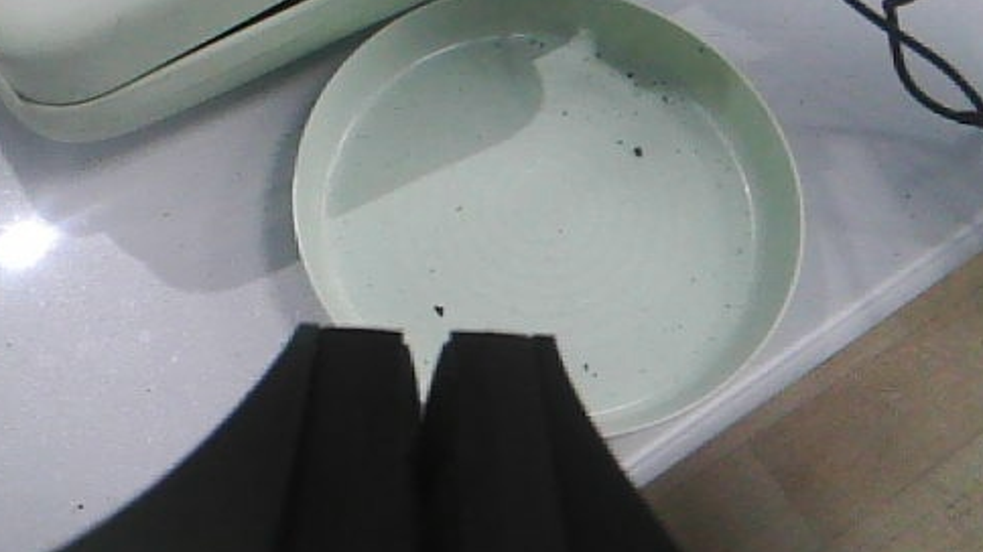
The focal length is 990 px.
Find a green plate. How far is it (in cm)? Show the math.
Pixel: (529, 159)
Edges: (308, 127), (797, 270)
Size in the image = √((797 - 308)² + (270 - 127)²) = 509 px
Real size ≈ 18.4 cm
Depth = focal length · real size / size in the image = 990 · 18.4 / 509 = 35.8 cm
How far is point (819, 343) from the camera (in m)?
0.36
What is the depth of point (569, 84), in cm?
40.2
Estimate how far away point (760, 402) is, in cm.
35.0
